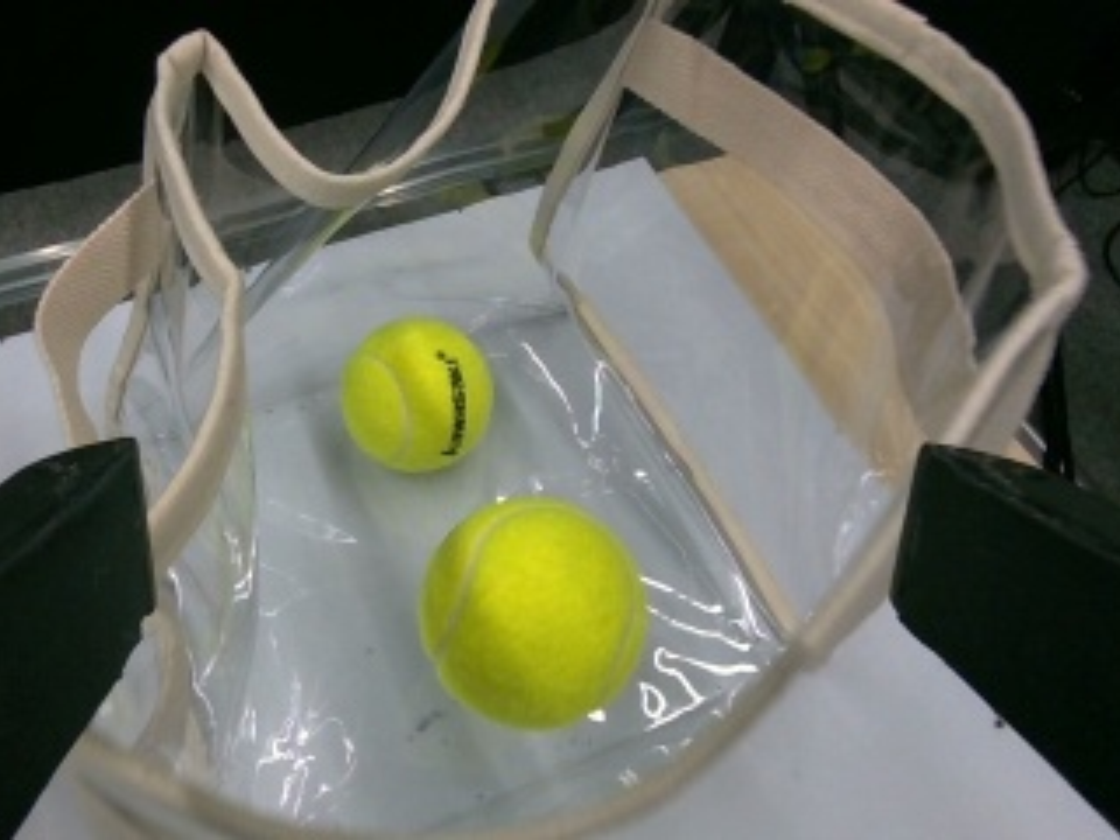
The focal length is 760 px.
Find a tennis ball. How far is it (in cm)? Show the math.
Position in the image: (414, 376)
Endpoints: (416, 320), (416, 470)
Span in the image = 470 − 320 = 150 px
Physical span ≈ 6.4 cm
Distance = focal length × physical span / span in the image = 760 × 6.4 / 150 = 32.4 cm
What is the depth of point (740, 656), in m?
0.321
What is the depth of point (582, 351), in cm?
39.4
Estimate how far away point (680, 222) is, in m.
0.441
